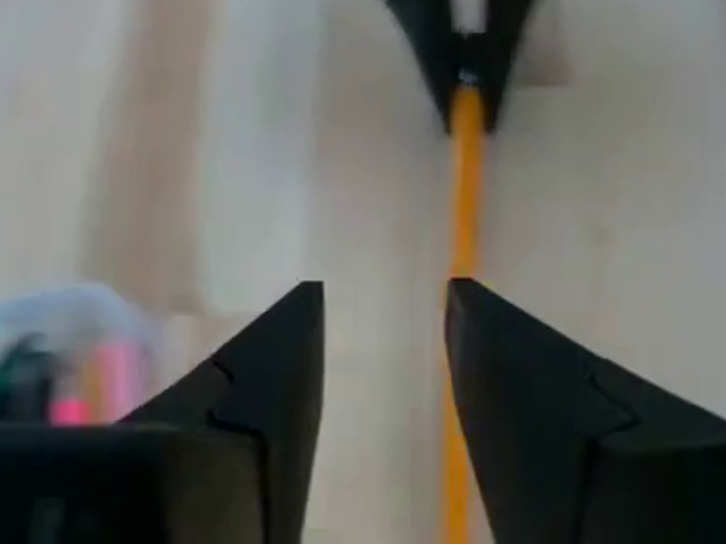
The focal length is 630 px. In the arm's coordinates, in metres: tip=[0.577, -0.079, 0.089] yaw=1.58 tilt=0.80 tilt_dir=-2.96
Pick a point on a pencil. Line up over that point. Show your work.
Pencil: pixel (461, 215)
Going straight down, the gripper lands at: (418, 387)
Offset right in the picture ≈ 0.016 m
Offset up in the picture ≈ 0.052 m
Picture right, in the arm's axes = (cos(yaw), sin(yaw)) = (cos(1.58), sin(1.58)) = (-0.009, 1.000)
Picture up, in the arm's axes = (-sin(yaw), cos(yaw)) = (-1.000, -0.009)
Move = offset right * picture right + offset up * picture up = 0.016 * (-0.009, 1.000) + 0.052 * (-1.000, -0.009) = (-0.052, 0.016) m
Target = tip + move = (0.577, -0.079) + (-0.052, 0.016) = (0.525, -0.063) m
Length of the move = sqrt((-0.052)^2 + 0.016^2) = 0.054 m
Lined up before the move (within 0.02 m)? 0.054 >= 0.02, so no
